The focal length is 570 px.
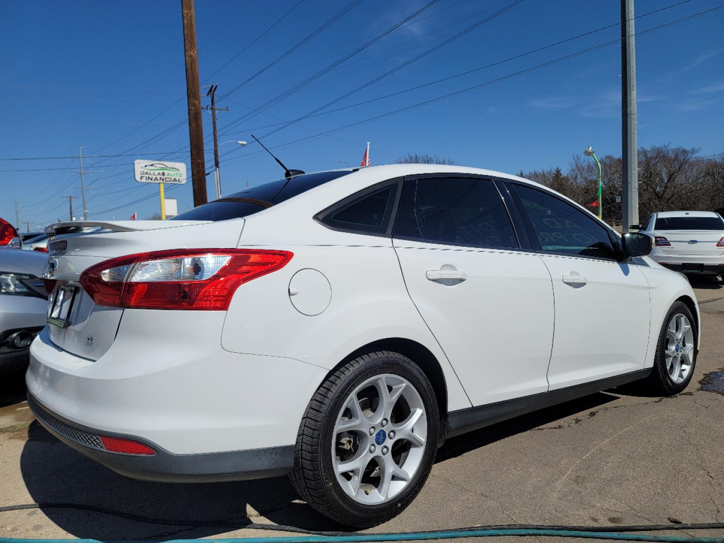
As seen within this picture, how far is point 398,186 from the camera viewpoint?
2758 mm

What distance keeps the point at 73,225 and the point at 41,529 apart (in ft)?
4.40

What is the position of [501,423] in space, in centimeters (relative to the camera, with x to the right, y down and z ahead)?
(93, 102, 381)

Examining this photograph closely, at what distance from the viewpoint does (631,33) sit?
12.4m

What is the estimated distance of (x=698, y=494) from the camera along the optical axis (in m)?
2.68

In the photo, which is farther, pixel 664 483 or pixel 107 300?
pixel 664 483

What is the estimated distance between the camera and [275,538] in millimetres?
2283

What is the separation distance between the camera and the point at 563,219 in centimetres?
359

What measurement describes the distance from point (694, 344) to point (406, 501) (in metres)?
3.13

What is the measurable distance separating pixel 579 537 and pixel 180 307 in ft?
6.08

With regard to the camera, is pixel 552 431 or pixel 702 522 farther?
pixel 552 431

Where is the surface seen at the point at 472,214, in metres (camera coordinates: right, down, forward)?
(0.59, -0.30, 3.01)

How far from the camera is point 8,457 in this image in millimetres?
3311

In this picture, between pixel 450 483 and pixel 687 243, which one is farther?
pixel 687 243

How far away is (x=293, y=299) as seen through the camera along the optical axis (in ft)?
6.97

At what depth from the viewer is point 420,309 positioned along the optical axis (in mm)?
2482

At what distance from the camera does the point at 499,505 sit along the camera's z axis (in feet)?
8.61

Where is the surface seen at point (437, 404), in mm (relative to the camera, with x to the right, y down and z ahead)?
(351, 617, 2633)

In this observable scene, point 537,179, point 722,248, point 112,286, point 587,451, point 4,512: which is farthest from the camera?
point 537,179

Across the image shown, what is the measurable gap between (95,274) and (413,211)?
142 cm

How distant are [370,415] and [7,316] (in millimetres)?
2934

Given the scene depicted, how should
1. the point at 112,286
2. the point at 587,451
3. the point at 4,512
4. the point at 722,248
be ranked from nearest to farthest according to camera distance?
1. the point at 112,286
2. the point at 4,512
3. the point at 587,451
4. the point at 722,248

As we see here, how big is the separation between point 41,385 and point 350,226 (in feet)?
4.82
